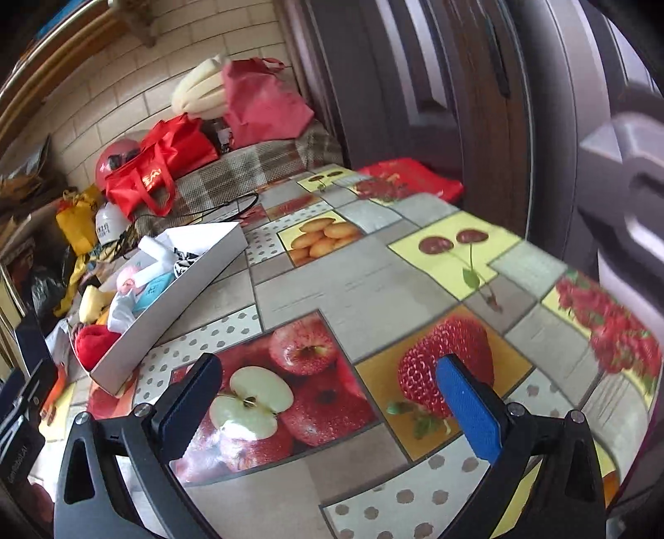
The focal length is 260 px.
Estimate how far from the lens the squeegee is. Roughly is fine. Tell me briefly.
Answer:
I don't see any squeegee in this image.
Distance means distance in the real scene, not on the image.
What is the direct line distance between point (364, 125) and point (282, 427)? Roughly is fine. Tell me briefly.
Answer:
Best guess: 849mm.
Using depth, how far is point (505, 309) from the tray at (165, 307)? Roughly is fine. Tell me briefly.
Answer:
Close to 338mm.
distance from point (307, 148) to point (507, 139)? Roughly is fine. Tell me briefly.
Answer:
Roughly 572mm in a straight line.
